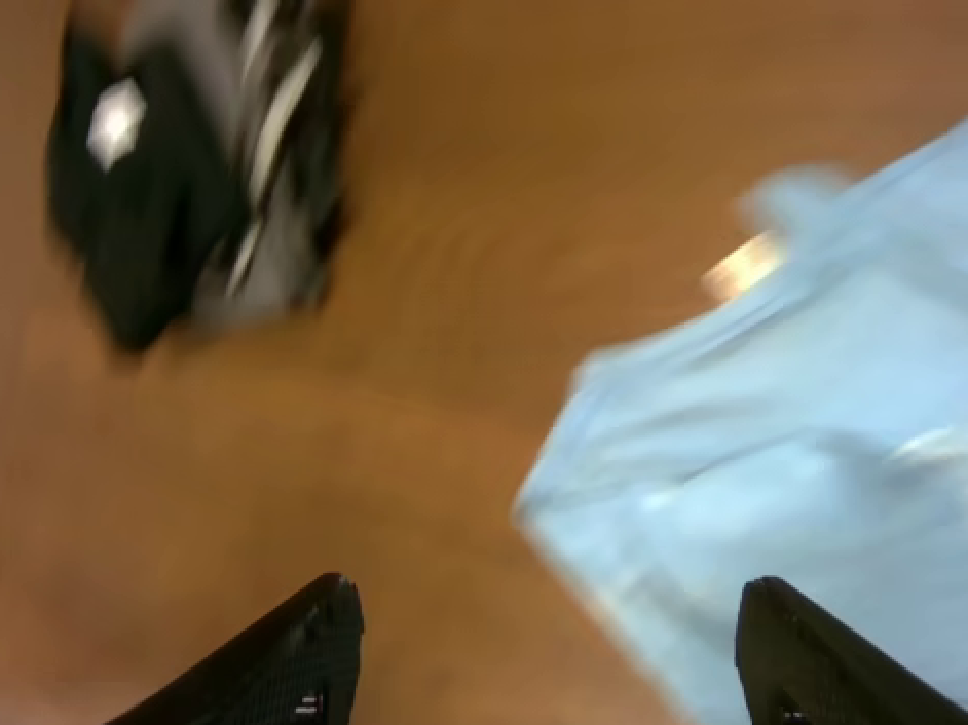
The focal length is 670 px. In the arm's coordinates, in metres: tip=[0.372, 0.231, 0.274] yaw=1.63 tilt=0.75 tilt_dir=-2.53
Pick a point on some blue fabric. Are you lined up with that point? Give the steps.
Blue fabric: pixel (911, 438)
Spot straight below the gripper: (787, 529)
Error right in the picture ≈ 0.060 m
Error up in the picture ≈ 0.044 m
Picture right, in the arm's axes = (cos(yaw), sin(yaw)) = (cos(1.63), sin(1.63)) = (-0.059, 0.998)
Picture up, in the arm's axes = (-sin(yaw), cos(yaw)) = (-0.998, -0.059)
Move = error right * picture right + error up * picture up = 0.060 * (-0.059, 0.998) + 0.044 * (-0.998, -0.059) = (-0.047, 0.057) m
New position = tip + move = (0.372, 0.231) + (-0.047, 0.057) = (0.325, 0.288) m
Distance to move = sqrt((-0.047)^2 + 0.057^2) = 0.074 m
Lined up (within 0.02 m)? 0.074 >= 0.02, so no
